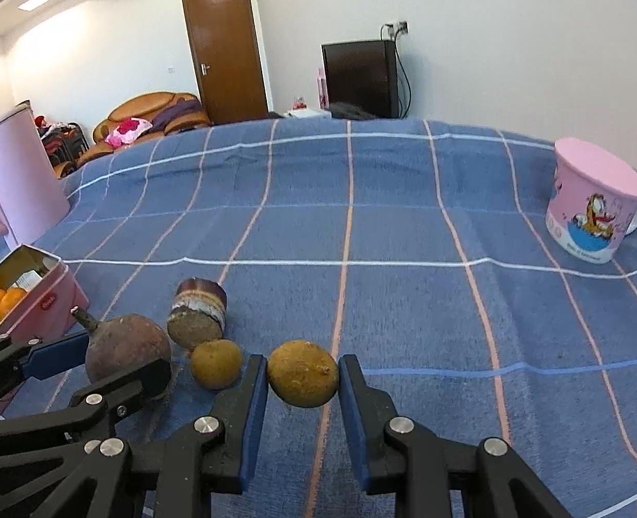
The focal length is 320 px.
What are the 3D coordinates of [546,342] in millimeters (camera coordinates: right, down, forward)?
(142, 48, 153)

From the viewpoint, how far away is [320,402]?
0.10m

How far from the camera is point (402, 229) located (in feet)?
0.85

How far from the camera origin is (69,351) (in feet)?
0.41

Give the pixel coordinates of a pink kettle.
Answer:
[13, 185]

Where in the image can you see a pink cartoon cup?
(596, 203)

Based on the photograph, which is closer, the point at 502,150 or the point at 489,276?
the point at 489,276

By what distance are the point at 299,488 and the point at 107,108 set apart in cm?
450.7

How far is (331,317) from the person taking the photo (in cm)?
18.8

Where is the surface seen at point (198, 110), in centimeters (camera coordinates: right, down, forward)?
(-130.6, -168.7, 309.0)

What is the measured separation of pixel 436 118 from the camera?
4.326 feet

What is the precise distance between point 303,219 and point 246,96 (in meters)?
4.28

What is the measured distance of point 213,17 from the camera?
3046 mm

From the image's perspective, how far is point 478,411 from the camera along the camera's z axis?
12.6cm

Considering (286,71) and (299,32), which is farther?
(286,71)

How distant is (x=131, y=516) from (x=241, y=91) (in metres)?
4.51

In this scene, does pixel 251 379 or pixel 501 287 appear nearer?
pixel 251 379

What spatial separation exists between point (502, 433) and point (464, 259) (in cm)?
13.3

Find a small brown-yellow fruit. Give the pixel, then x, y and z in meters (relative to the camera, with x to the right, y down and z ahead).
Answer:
(303, 373), at (-0.005, 0.039, 0.103)

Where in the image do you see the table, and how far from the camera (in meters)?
(400,195), 0.303 meters

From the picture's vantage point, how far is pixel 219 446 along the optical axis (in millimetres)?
66
